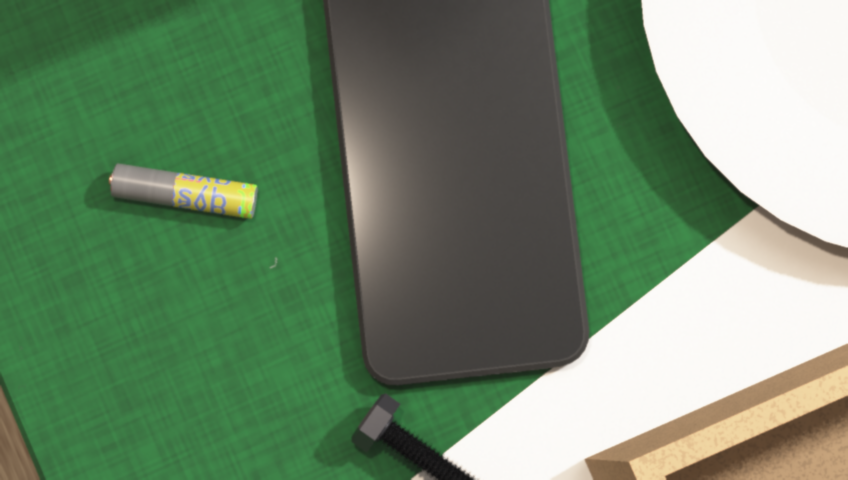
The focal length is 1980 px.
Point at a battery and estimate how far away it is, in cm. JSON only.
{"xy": [183, 190], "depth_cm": 60.5}
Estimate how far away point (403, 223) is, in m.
0.607
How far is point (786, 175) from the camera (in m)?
0.604
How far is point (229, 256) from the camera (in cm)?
61.4
